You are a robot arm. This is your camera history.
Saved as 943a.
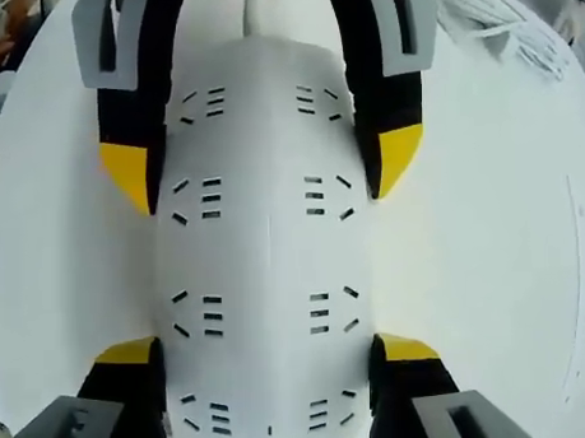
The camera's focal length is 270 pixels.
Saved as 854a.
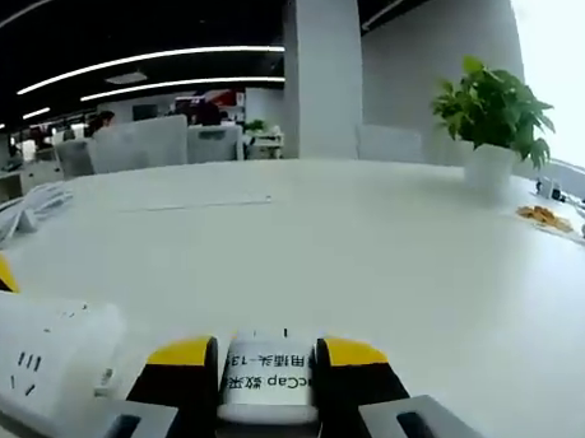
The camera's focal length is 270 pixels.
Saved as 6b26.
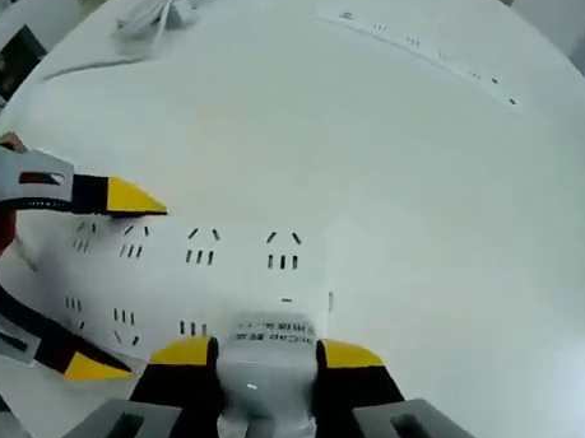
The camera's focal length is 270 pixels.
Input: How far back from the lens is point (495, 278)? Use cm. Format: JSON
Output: {"estimate_cm": 16.7}
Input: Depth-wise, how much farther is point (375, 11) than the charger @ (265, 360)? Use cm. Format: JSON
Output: {"estimate_cm": 17.9}
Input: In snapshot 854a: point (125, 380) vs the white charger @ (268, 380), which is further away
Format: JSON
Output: {"estimate": "point (125, 380)"}
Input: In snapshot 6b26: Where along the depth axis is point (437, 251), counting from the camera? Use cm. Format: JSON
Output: {"estimate_cm": 17.2}
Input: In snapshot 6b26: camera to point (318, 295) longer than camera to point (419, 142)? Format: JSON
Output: {"estimate": false}
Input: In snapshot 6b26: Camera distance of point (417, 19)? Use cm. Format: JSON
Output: {"estimate_cm": 26.7}
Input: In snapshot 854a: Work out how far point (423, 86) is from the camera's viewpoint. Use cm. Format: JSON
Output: {"estimate_cm": 228.8}
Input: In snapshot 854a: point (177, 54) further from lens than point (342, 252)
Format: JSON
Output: {"estimate": true}
